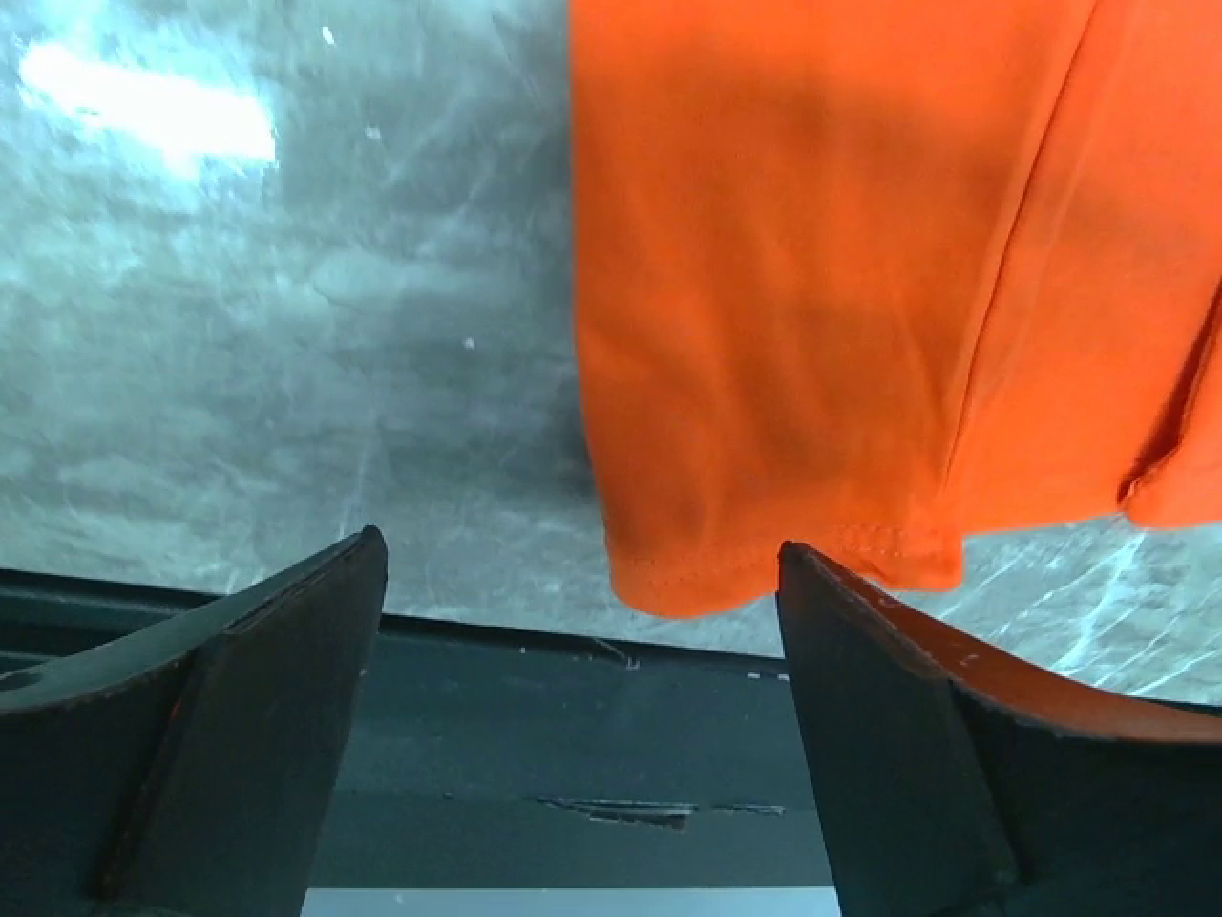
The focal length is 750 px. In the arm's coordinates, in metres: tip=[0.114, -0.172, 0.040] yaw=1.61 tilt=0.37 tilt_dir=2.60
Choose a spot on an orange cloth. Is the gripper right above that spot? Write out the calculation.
Orange cloth: pixel (902, 239)
Where the gripper would land: (555, 461)
Offset right in the image ≈ 0.075 m
Offset up in the image ≈ 0.051 m
Image right, in the arm's axes = (cos(yaw), sin(yaw)) = (cos(1.61), sin(1.61)) = (-0.039, 0.999)
Image up, in the arm's axes = (-sin(yaw), cos(yaw)) = (-0.999, -0.039)
Move = offset right × image right + offset up × image up = 0.075 × (-0.039, 0.999) + 0.051 × (-0.999, -0.039) = (-0.054, 0.073) m
New position = tip + move = (0.114, -0.172) + (-0.054, 0.073) = (0.060, -0.099) m
Length of the move = √((-0.054)² + 0.073²) = 0.091 m
Lined up (within 0.02 m)? 0.091 ≥ 0.02, so no
